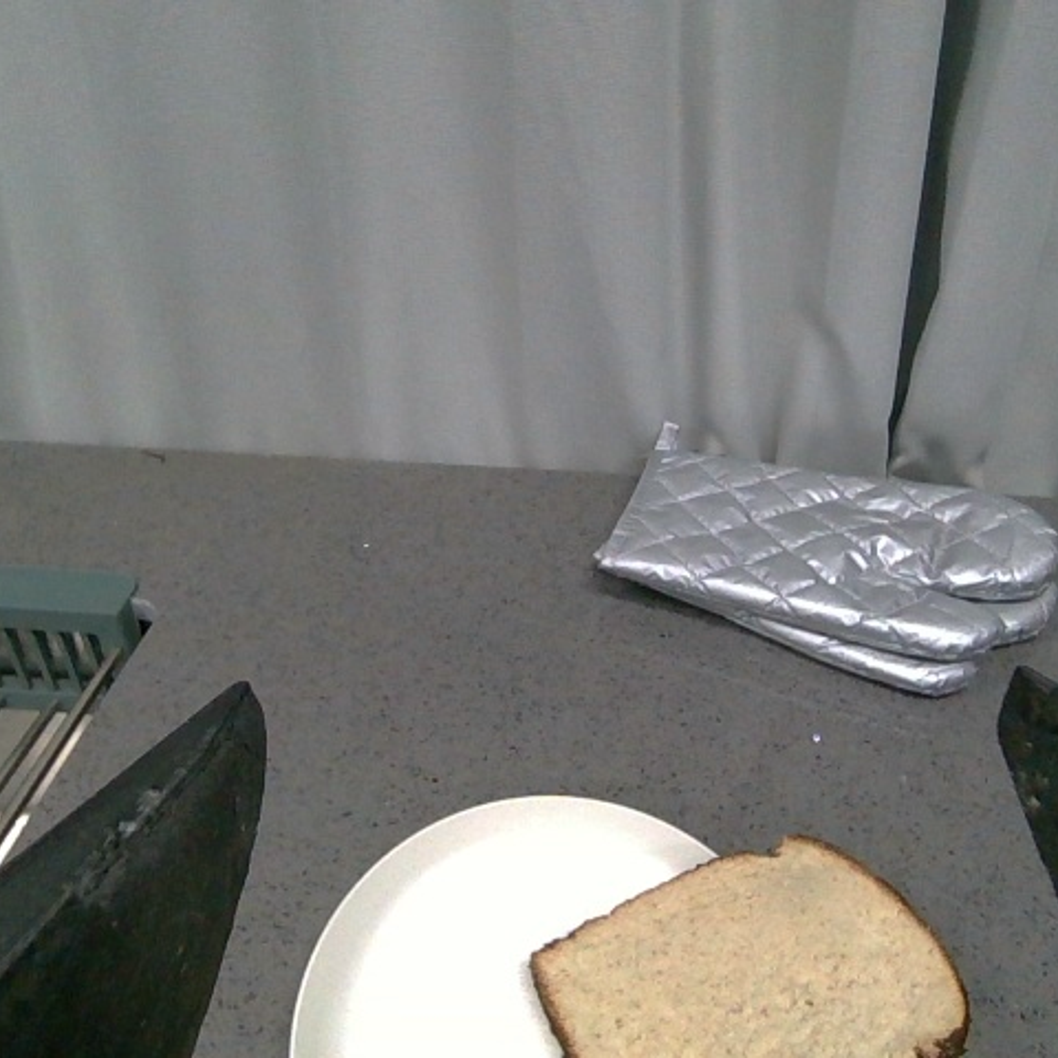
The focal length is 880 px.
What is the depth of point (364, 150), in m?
0.544
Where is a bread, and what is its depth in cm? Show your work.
Pixel: (761, 970)
Opposite edges: (547, 946), (942, 946)
Size in pixels = 942 − 547 = 395 px
Physical size ≈ 14.4 cm
Depth = focal length × physical size / size in pixels = 880 × 14.4 / 395 = 32.1 cm
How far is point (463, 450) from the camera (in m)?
0.653
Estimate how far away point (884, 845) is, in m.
0.396
